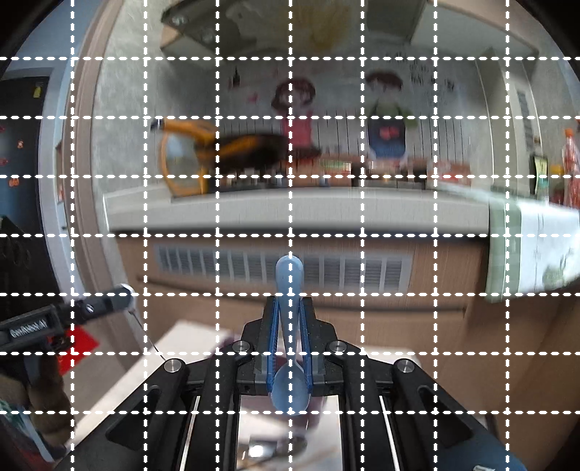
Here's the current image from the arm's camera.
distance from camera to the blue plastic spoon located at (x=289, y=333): 12cm
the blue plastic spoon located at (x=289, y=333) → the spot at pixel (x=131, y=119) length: 84cm
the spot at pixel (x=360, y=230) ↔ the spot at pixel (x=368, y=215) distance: 4cm
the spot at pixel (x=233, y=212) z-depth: 39cm
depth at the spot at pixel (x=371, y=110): 74cm
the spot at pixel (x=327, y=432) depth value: 25cm
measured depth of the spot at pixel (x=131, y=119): 53cm
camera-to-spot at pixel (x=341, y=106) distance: 77cm
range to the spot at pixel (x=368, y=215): 33cm
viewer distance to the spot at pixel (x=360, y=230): 36cm
